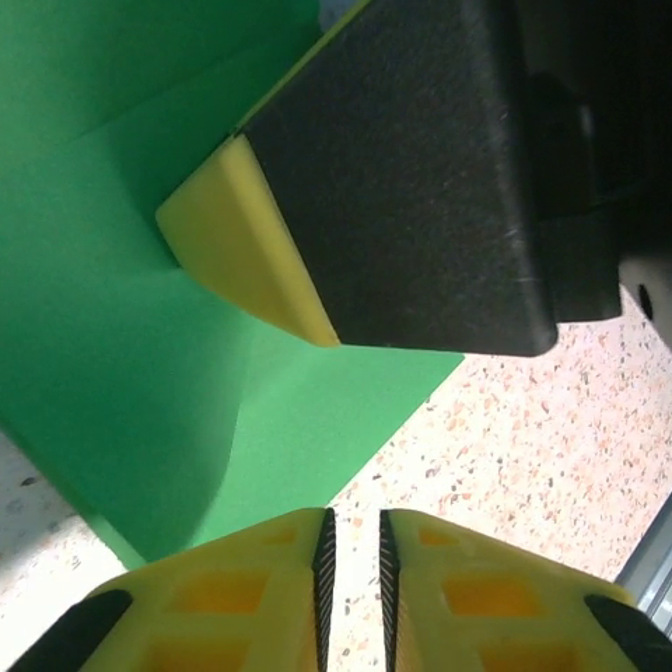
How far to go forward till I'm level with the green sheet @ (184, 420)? 2.5 centimeters
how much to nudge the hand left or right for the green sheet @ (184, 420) 3.6 centimeters left
